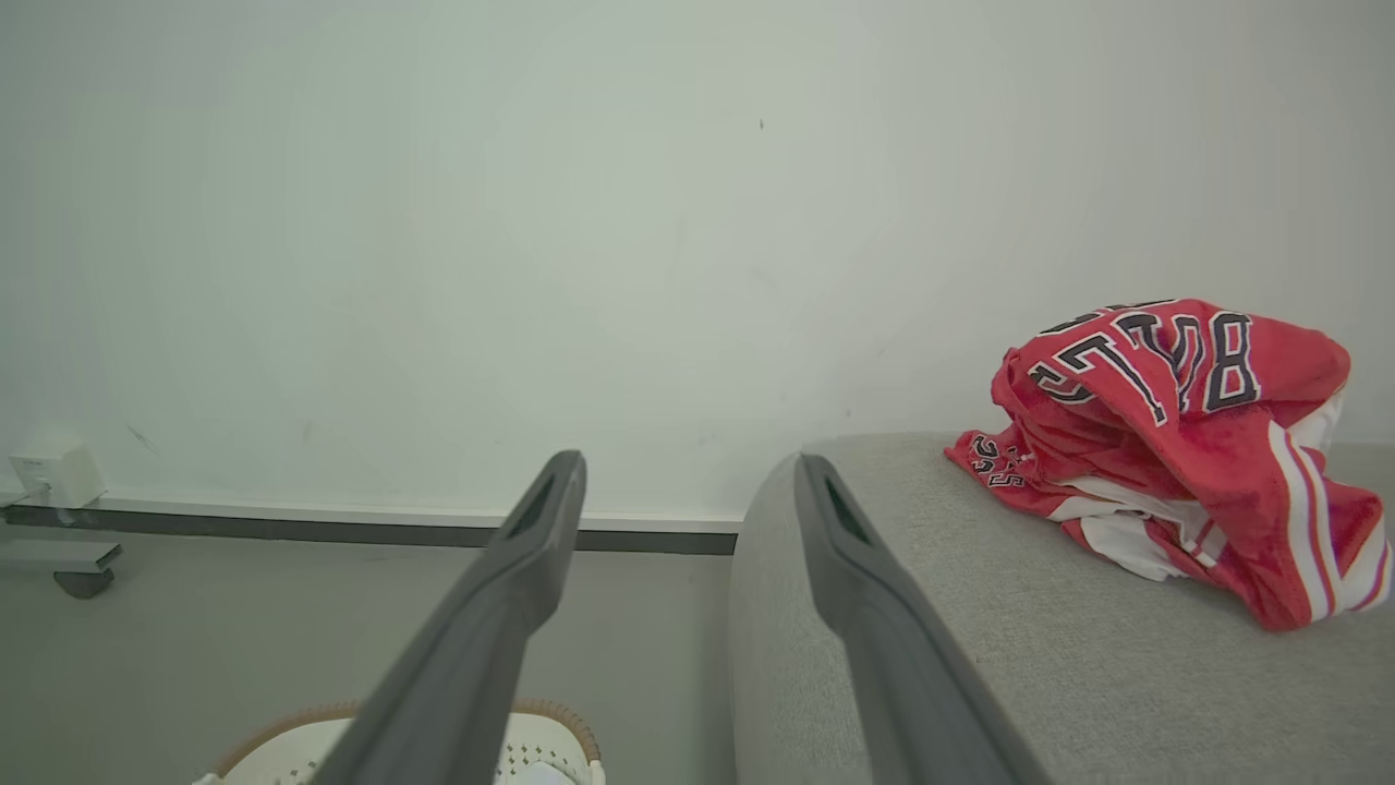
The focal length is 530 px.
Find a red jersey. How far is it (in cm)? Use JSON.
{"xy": [1184, 436], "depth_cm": 27.1}
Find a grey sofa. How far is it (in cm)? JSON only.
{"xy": [1076, 669], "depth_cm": 24.8}
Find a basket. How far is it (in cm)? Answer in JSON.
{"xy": [544, 751], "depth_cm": 46.6}
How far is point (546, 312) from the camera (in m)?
0.673
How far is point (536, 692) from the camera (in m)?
0.628
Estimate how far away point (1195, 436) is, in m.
0.273
